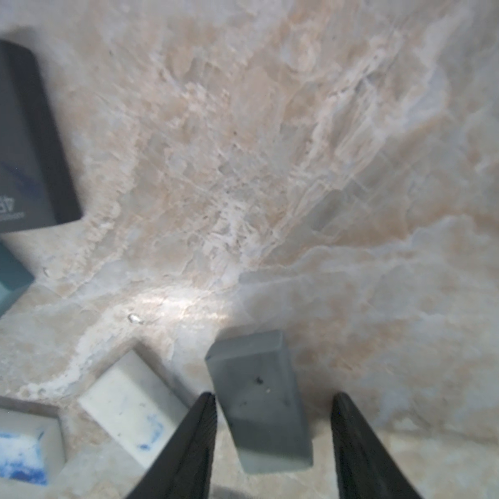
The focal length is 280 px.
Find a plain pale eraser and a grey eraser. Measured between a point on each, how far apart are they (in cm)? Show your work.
Plain pale eraser: pixel (129, 401), depth ≈ 9.5 cm
Grey eraser: pixel (248, 362), depth ≈ 8.4 cm
Offset in the image plane ≈ 4.4 cm
Depth offset = 9.5 − 8.4 = 1.1 cm
Distance = √(offset in the image plane² + depth offset²) = √(4.4² + 1.1²) = 4.5 cm
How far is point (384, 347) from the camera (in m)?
0.089
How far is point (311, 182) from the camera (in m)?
0.078
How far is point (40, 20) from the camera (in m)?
0.075
